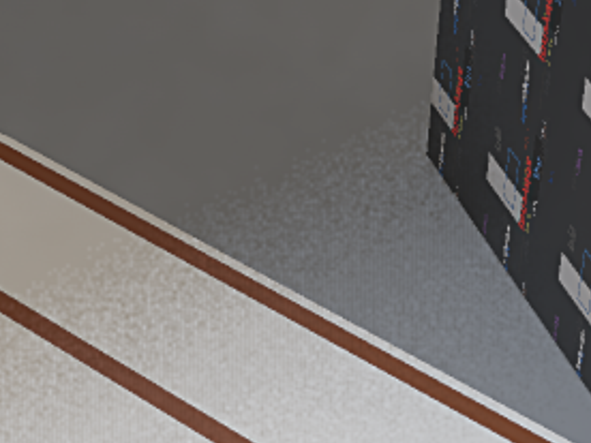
How much distance separates the camera from the spot at pixel (x=67, y=227)? 25.6 in
how far is the spot at pixel (x=67, y=227) from the spot at pixel (x=281, y=266) in real life 2.6 in
The spot at pixel (x=442, y=78) is how far from the camera? 26.4 in
What's the range from the camera to the spot at pixel (x=279, y=287)? 24.7 in
